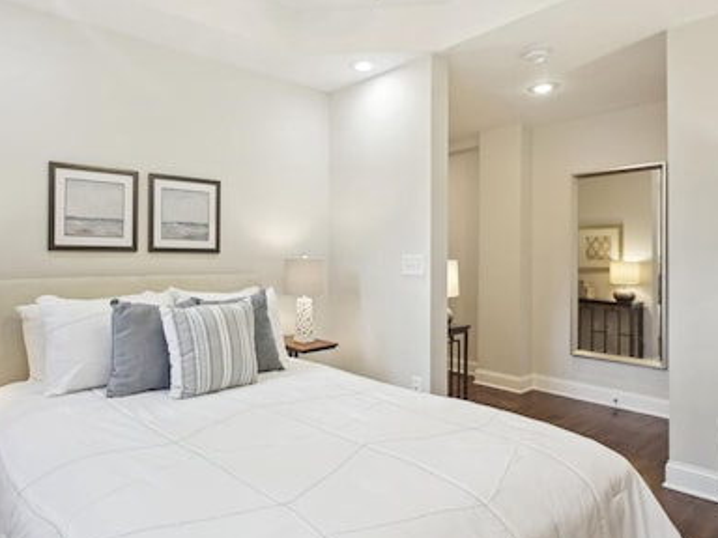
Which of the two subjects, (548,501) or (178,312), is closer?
(548,501)

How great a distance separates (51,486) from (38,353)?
3.76ft

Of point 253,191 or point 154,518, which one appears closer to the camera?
point 154,518

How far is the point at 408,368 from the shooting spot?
3.32 meters

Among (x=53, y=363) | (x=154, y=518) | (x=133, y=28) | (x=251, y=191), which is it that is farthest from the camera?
(x=251, y=191)

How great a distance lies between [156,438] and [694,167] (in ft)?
10.2

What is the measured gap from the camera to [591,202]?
15.8 feet

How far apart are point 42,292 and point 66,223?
1.44ft

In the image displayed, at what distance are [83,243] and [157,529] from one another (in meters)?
2.16

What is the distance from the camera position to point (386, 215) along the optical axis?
138 inches

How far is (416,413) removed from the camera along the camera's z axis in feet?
6.00

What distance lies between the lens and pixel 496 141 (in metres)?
5.18

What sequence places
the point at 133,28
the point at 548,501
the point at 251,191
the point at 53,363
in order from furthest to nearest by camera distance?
the point at 251,191 → the point at 133,28 → the point at 53,363 → the point at 548,501

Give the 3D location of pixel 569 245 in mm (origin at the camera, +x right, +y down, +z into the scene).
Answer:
(1977, -221, 4884)

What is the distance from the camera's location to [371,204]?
3614 millimetres

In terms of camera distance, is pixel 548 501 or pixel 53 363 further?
pixel 53 363

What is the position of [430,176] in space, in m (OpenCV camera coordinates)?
(0.45, -0.60, 3.22)

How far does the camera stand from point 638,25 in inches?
115

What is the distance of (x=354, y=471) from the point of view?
1.29 m

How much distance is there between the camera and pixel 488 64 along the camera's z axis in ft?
11.2

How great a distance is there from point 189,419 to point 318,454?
1.95ft

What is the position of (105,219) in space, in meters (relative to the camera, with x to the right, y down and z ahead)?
(-1.51, -0.29, 2.74)

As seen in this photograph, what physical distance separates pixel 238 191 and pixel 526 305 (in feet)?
10.5
